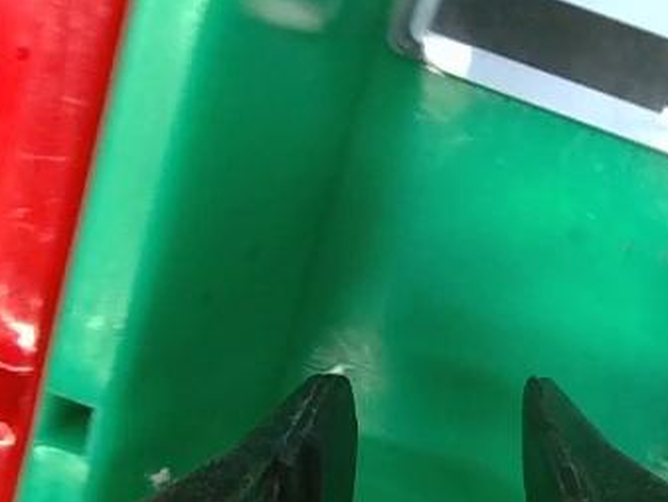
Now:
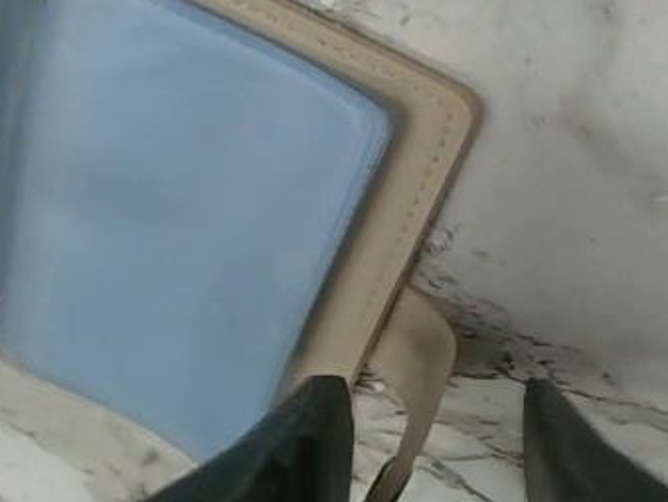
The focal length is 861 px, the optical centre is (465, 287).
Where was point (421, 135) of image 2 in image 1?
out of view
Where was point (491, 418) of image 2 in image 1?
out of view
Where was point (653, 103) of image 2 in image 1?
out of view
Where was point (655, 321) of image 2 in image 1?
out of view
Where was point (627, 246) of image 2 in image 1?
out of view
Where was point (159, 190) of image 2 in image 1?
out of view
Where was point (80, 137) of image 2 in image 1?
out of view
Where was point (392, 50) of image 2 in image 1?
out of view
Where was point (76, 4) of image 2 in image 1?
out of view
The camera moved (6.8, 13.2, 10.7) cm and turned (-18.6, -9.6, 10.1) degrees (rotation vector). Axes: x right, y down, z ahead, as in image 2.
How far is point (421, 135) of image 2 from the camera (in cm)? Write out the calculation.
Same point in image 1: out of view, so can't triangulate
Depth ~ 14.8 cm
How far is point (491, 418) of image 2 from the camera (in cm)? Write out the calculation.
Same point in image 1: out of view, so can't triangulate
Depth ~ 17.6 cm
